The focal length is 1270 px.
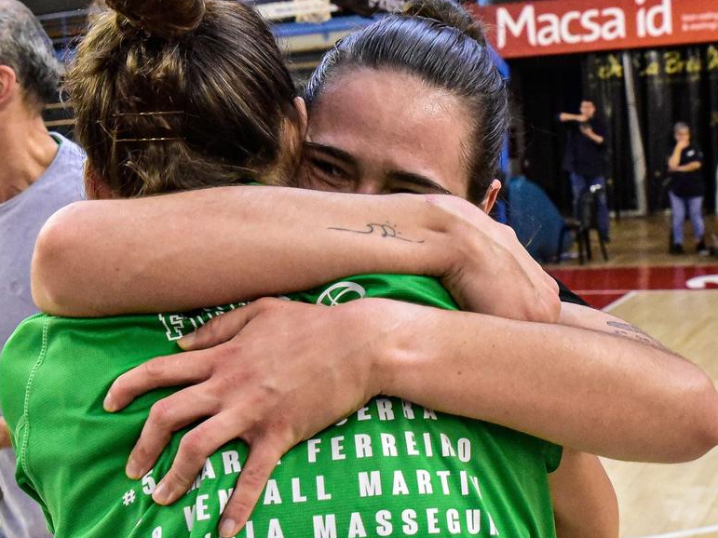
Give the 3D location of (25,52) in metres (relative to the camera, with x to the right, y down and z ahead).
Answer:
(-0.64, -0.42, 2.48)

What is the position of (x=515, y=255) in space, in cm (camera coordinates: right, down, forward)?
(13, -1, 107)

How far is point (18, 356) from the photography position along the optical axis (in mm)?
1070

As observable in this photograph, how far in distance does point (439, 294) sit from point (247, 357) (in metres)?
0.19

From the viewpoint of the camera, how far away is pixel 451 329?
944mm

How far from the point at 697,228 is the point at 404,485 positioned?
48.8 feet

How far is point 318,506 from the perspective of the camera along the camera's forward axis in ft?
2.90

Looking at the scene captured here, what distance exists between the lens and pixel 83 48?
109 centimetres

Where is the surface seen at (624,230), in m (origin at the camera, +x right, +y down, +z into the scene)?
(3.90, -0.57, 18.46)

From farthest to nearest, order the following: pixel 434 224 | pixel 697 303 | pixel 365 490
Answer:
1. pixel 697 303
2. pixel 434 224
3. pixel 365 490

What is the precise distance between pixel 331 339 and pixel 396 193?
0.30m

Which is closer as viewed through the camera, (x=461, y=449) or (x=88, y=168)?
(x=461, y=449)

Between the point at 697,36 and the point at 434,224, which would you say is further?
the point at 697,36

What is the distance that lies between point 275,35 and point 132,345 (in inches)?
12.2

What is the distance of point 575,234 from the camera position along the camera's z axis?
15633 mm

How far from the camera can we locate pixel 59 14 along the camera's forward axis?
937 inches

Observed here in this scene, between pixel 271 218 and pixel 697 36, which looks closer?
pixel 271 218

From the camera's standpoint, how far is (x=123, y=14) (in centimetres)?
103

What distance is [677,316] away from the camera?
10.2m

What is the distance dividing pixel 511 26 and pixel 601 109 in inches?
201

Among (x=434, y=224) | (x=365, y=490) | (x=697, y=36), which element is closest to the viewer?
(x=365, y=490)

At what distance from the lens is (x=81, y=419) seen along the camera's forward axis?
3.20 feet

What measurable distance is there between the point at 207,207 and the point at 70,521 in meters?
0.27
